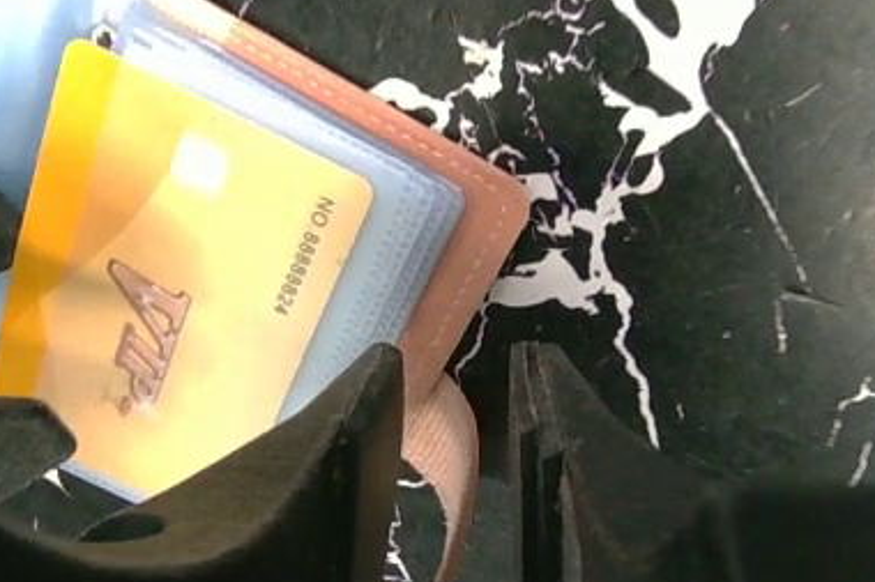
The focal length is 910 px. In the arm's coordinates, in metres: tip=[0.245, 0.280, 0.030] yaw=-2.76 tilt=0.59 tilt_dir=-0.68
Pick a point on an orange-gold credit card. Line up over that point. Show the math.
Orange-gold credit card: at (187, 238)
Going straight down, the gripper lands at: (473, 334)
Offset right in the image ≈ -0.047 m
Offset up in the image ≈ 0.017 m
Image right, in the arm's axes = (cos(yaw), sin(yaw)) = (cos(-2.76), sin(-2.76)) = (-0.928, -0.372)
Image up, in the arm's axes = (-sin(yaw), cos(yaw)) = (0.372, -0.928)
Move = offset right · image right + offset up · image up = -0.047 · (-0.928, -0.372) + 0.017 · (0.372, -0.928) = (0.050, 0.002) m
New position = tip + move = (0.245, 0.280) + (0.050, 0.002) = (0.295, 0.282) m
Distance to move = √(0.050² + 0.002²) = 0.050 m
Already lined up (within 0.02 m)? 0.050 ≥ 0.02, so no
